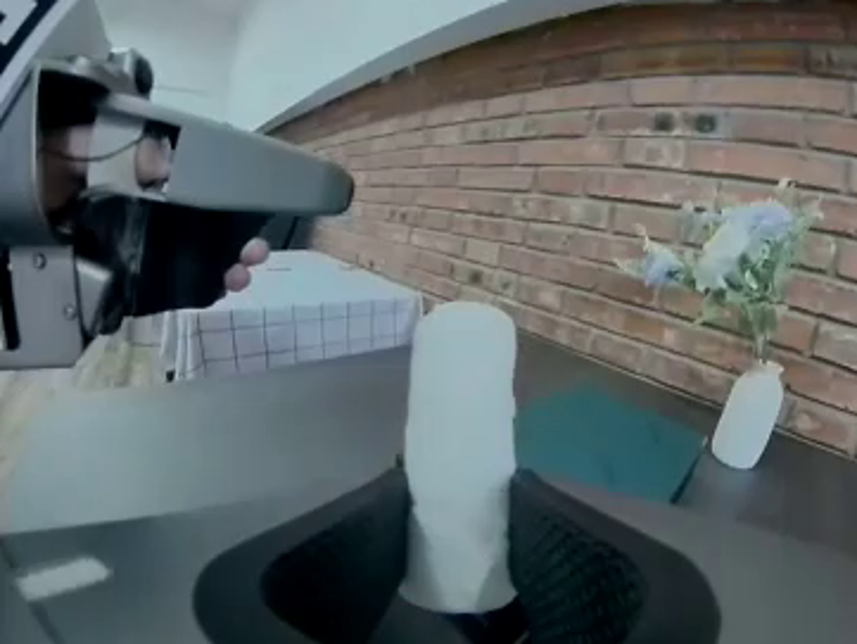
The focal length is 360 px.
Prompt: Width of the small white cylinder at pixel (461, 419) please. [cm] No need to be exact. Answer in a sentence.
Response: The width across the small white cylinder at pixel (461, 419) works out to 3 centimeters.

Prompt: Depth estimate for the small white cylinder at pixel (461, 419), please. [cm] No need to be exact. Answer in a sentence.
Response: In this image, the depth of the small white cylinder at pixel (461, 419) is roughly 10 centimeters.

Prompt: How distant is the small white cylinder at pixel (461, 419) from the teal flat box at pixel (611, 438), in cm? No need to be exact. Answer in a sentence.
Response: distance from the teal flat box at pixel (611, 438) to the small white cylinder at pixel (461, 419) is roughly 23 centimeters

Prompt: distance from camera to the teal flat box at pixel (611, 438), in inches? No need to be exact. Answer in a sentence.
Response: The camera sees the teal flat box at pixel (611, 438) at a depth of 11 inches.

